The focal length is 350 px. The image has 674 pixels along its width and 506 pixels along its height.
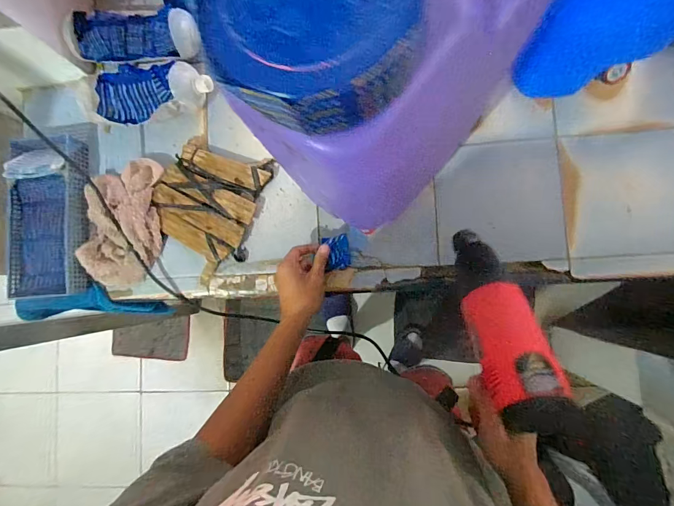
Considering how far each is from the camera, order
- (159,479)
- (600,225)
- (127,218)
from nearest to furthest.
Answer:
(159,479)
(127,218)
(600,225)

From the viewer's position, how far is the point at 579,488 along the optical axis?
1152mm

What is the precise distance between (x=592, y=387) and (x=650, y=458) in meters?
0.234

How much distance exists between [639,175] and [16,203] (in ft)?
3.765

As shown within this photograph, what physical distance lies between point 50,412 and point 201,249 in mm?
1618

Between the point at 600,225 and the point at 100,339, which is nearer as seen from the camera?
the point at 600,225

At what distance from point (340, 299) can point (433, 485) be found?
114.4cm

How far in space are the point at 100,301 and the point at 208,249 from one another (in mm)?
237

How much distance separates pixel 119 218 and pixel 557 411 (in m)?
1.328

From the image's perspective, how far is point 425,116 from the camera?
0.557 m

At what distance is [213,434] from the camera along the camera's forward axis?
42.2 centimetres

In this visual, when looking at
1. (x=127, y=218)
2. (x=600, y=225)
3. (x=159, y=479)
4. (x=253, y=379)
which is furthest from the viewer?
(x=600, y=225)

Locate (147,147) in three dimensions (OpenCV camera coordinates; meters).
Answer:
(-0.359, -0.200, 0.670)

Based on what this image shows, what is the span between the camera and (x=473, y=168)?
597 mm

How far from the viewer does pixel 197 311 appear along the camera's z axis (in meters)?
1.509

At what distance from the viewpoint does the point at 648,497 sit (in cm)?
86.0

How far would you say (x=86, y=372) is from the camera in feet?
5.390

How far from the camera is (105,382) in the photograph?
5.520ft

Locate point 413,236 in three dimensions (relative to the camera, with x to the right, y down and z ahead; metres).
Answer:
(0.129, -0.027, 0.598)

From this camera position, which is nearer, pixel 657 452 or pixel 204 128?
pixel 204 128

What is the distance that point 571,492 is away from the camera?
1174 mm

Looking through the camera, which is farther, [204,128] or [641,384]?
[641,384]

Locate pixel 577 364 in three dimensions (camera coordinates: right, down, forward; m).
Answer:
(0.782, 0.363, 1.154)
